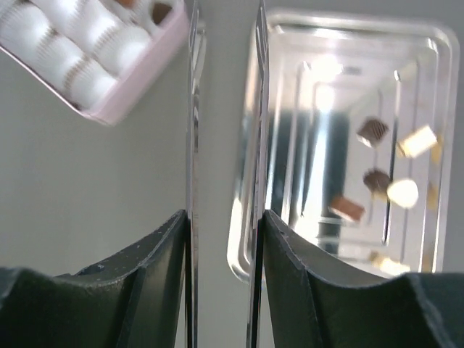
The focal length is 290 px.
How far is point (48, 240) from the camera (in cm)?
37.0
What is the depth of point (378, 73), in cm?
36.4
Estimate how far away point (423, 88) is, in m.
0.360
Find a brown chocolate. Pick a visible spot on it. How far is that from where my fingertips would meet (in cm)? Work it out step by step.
Where the fingertips would meet: pixel (224, 215), depth ≈ 14.9 cm
Brown chocolate: pixel (373, 130), depth ≈ 35.9 cm
Ahead = object depth - fingertip depth = 35.9 - 14.9 = 21.0 cm
Right of the fingertips ≈ 18.3 cm
Down from the fingertips ≈ -7.8 cm
Straight-line distance = sqrt(ahead^2 + right^2 + down^2) = sqrt(21.0^2 + 18.3^2 + (-7.8)^2) = 28.9 cm
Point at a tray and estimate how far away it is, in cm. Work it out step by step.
Position in the image: (344, 69)
Opposite edges: (268, 137), (451, 152)
Size in pixels = sqrt((451 - 268)^2 + (152 - 137)^2) = 184 px
True size ≈ 22.9 cm
Distance from the camera = focal length * true size / size in pixels = 290 * 22.9 / 184 = 36.1 cm
